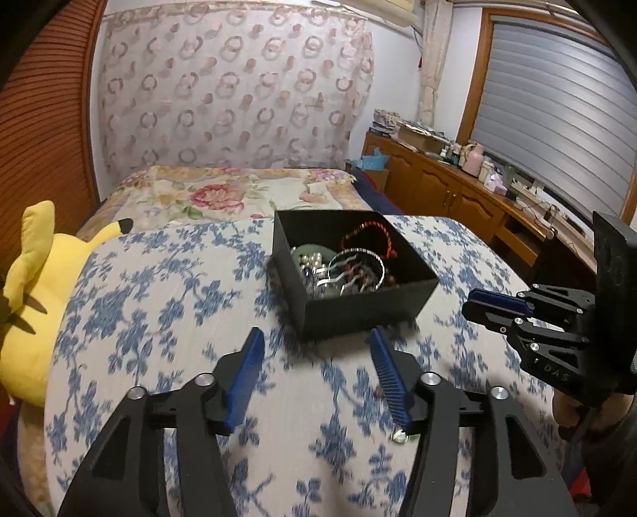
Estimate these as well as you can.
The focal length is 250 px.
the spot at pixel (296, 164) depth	79.9 in.
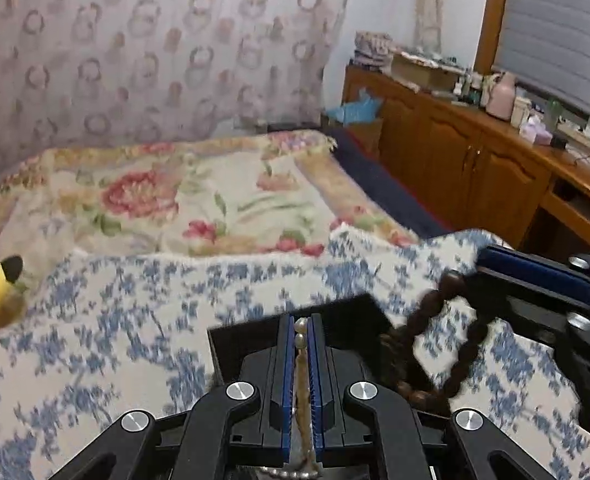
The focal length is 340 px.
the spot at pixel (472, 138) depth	52.2 in.
